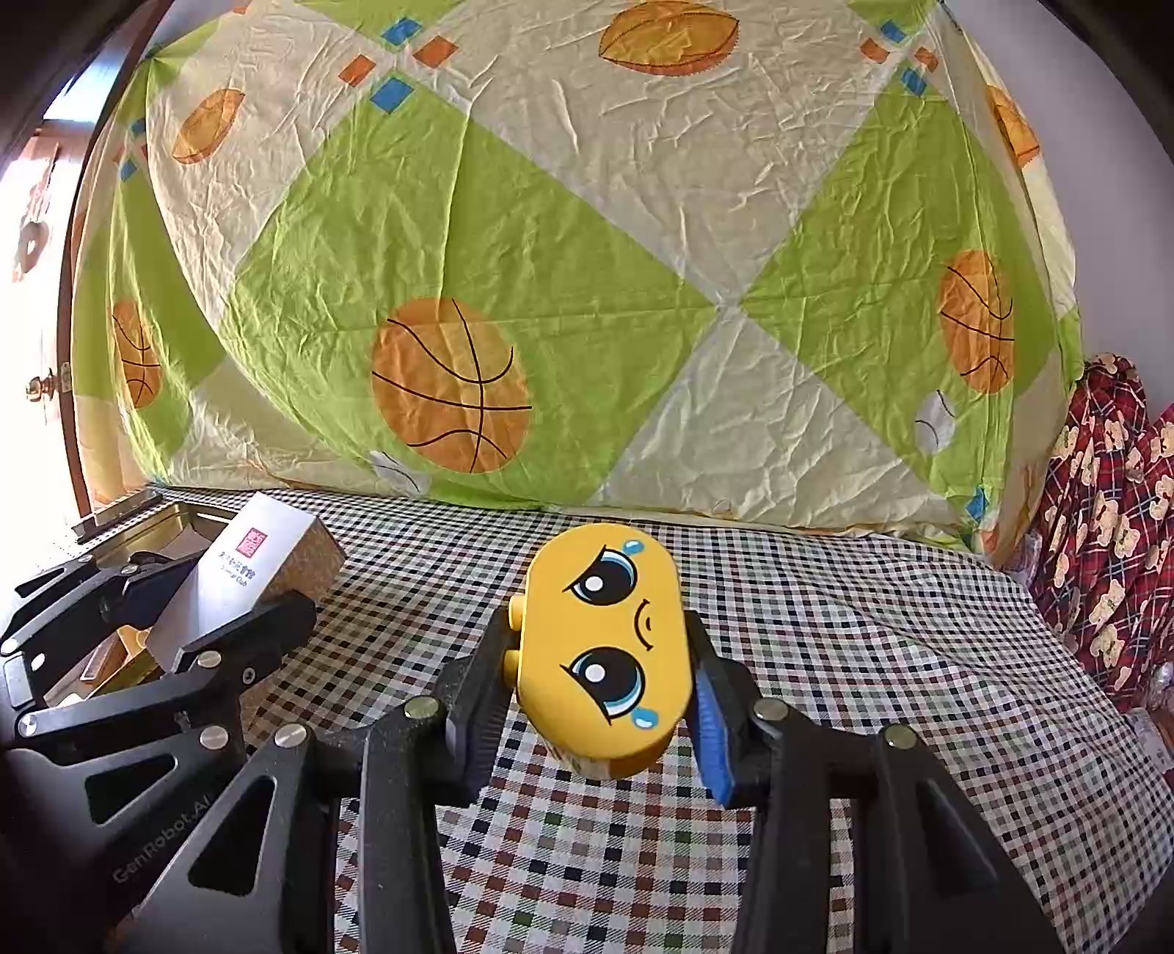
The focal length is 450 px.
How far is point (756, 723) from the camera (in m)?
0.071
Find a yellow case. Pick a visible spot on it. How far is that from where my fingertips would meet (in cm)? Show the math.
Where the fingertips would meet: at (596, 629), depth: about 12.9 cm
Yellow case: at (601, 671), depth: about 9.1 cm
Forward = object depth - fingertip depth = 9.1 - 12.9 = -3.8 cm
Right of the fingertips: about 0.1 cm
Down from the fingertips: about -0.1 cm
Straight-line distance = sqrt(forward^2 + right^2 + down^2) = sqrt((-3.8)^2 + 0.1^2 + (-0.1)^2) = 3.8 cm
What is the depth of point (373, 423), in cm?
38.4
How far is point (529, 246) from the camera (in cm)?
32.7
